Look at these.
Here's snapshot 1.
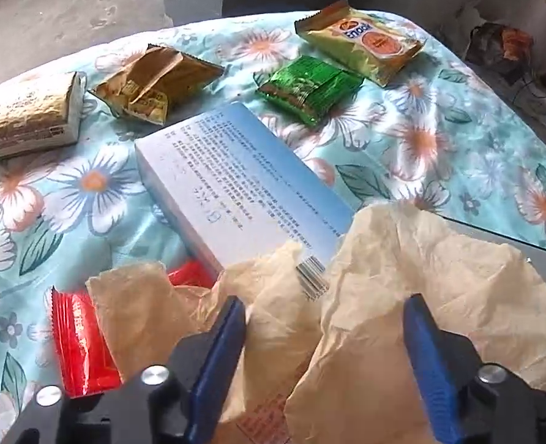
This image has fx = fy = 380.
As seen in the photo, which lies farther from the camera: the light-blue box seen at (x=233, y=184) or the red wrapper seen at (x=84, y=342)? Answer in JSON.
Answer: {"answer": "light-blue box"}
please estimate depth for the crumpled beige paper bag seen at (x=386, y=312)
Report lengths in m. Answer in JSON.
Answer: {"answer_m": 0.119}
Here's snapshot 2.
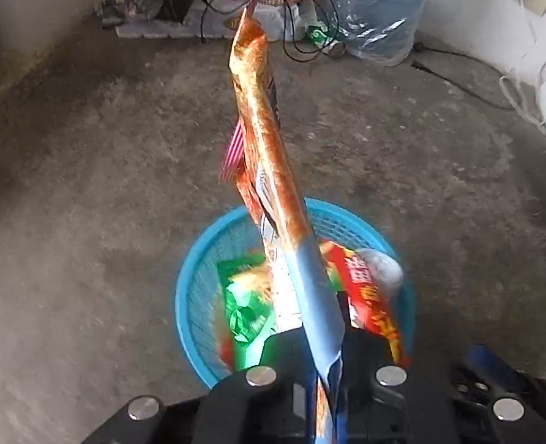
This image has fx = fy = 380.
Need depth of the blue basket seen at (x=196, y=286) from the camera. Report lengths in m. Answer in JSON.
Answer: {"answer_m": 0.394}
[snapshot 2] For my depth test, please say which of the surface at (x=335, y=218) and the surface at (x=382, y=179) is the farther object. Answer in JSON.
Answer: {"answer": "surface at (x=382, y=179)"}
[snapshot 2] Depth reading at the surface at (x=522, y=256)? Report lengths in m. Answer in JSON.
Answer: {"answer_m": 0.677}
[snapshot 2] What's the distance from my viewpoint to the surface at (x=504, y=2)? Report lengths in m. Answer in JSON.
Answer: {"answer_m": 0.814}
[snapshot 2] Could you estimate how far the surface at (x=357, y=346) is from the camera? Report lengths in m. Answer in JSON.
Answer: {"answer_m": 0.090}
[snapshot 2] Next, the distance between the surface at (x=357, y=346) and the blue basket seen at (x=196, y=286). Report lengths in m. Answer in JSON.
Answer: {"answer_m": 0.324}
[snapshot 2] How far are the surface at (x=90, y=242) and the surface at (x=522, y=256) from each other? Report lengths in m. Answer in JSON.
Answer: {"answer_m": 0.862}
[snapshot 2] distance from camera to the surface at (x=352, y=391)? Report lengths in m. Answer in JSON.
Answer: {"answer_m": 0.078}
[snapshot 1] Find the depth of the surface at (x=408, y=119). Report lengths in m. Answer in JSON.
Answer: {"answer_m": 0.257}
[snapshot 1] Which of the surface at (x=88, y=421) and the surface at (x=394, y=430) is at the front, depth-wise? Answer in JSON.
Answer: {"answer": "surface at (x=88, y=421)"}
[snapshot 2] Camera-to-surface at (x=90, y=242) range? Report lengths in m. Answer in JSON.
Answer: {"answer_m": 0.618}
